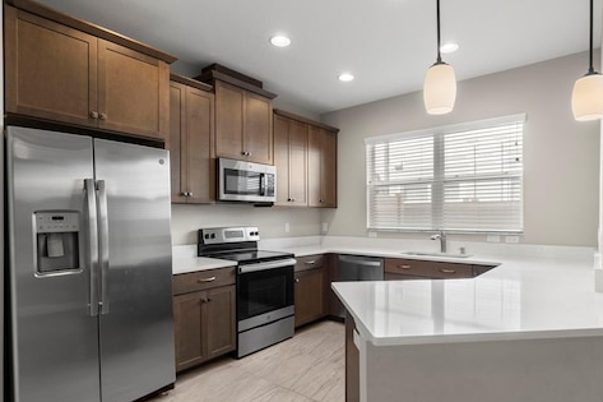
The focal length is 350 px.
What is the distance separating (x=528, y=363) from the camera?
142cm

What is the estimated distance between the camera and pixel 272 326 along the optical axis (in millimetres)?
3422

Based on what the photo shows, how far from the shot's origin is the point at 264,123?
12.6 ft

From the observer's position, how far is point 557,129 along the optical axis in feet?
10.6

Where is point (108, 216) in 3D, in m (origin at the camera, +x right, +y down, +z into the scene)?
(-1.20, 0.10, 2.29)

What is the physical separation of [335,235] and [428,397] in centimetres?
351

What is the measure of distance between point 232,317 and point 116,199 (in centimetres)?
140

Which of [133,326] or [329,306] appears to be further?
[329,306]

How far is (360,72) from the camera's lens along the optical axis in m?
3.64

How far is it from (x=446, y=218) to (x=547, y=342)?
2.60 metres

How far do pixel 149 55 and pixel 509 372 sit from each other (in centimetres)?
294

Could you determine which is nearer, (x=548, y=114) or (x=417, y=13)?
(x=417, y=13)

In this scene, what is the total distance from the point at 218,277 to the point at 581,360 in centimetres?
248

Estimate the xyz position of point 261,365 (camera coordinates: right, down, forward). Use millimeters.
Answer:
(-331, 1406, 2983)

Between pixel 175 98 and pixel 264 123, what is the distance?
1.01 metres

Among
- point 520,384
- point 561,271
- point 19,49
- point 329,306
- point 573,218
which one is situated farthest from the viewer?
point 329,306

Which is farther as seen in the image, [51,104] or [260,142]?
[260,142]

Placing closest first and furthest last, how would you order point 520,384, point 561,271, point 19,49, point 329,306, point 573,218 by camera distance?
point 520,384 → point 19,49 → point 561,271 → point 573,218 → point 329,306

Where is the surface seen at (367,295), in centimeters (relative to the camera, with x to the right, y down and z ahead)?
(31, 44, 161)

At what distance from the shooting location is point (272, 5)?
2529mm

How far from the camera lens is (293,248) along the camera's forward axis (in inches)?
179

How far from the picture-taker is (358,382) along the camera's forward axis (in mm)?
1646

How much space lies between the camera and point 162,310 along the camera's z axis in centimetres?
253
